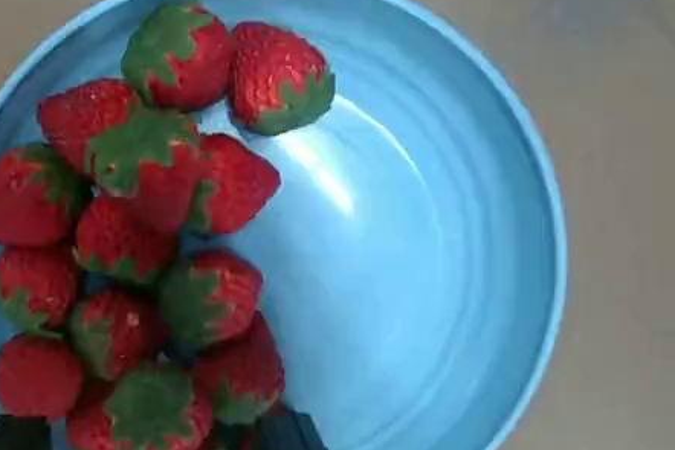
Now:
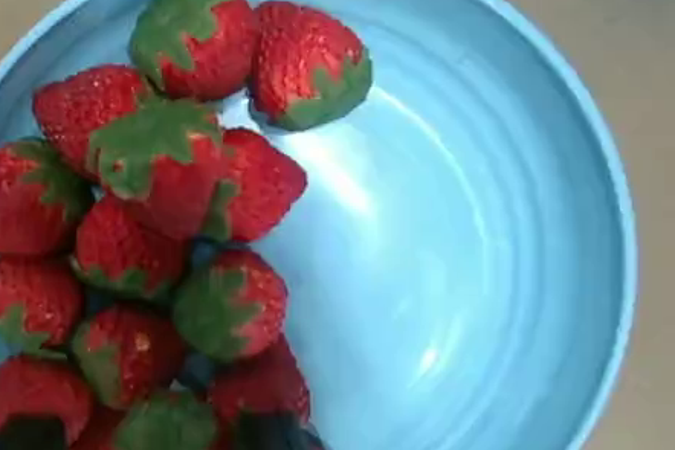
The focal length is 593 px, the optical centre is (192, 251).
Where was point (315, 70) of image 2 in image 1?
[282, 85]
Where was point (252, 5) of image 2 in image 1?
[229, 27]
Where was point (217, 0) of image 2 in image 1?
[196, 26]
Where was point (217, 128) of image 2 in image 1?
[197, 136]
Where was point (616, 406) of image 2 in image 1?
[561, 385]
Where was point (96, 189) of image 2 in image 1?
[94, 188]
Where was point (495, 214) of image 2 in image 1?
[450, 211]
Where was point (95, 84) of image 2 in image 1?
[92, 97]
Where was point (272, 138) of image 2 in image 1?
[249, 141]
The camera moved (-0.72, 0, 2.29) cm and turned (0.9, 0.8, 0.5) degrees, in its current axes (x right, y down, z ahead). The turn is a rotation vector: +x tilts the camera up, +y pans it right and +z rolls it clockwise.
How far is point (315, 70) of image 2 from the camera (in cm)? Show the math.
Same point in image 1: (282, 85)
Lens distortion: small
Without the rotation = (282, 85) rotated by (-0.9, -0.8, -0.5) degrees = (272, 95)
Parallax in x = 272 - 315 = -43 px
Pixels from centre = 272 - 192 = 80 px
Depth = (focal length × move right - pixels from centre × move ahead) / parallax = (593 × (-0.72) - 80 × 2.29) / (-43) = (-426.96 - 183.2) / (-43) = -610.16 / (-43) = 14.2 cm
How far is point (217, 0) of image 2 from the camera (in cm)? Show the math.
Same point in image 1: (196, 26)
Lens distortion: small
Without the rotation = (196, 26) rotated by (-0.9, -0.8, -0.5) degrees = (186, 37)
Parallax in y = 37 - 0 = 37 px
Pixels from centre = 37 - 251 = -214 px
Depth = (focal length × move down - pixels from centre × move ahead) / parallax = (593 × 0 - (-214) × 2.29) / 37 = (0 - (-490.06)) / 37 = 490.06 / 37 = 13.2 cm
